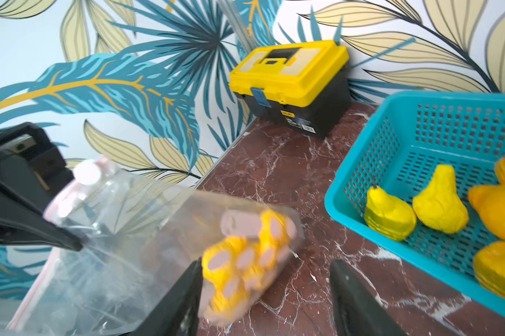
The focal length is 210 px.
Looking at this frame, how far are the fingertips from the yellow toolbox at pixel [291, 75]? 43.5 centimetres
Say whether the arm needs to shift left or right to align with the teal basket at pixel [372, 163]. right
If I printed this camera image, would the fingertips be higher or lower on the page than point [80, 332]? higher
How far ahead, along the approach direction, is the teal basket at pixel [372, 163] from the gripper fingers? 26.4 centimetres
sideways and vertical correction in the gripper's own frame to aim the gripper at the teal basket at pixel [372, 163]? 19.3 centimetres right, then 9.3 centimetres down
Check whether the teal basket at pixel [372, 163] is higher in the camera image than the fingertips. yes
